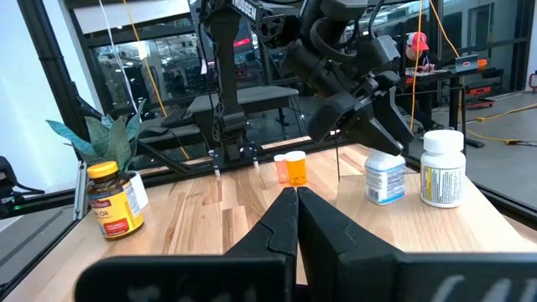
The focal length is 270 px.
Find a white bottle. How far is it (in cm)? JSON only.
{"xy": [442, 158], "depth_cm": 33.7}
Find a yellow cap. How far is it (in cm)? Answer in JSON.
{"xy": [103, 169], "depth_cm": 46.2}
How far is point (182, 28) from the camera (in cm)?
316.2
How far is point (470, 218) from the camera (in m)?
0.319
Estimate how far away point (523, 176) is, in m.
2.015
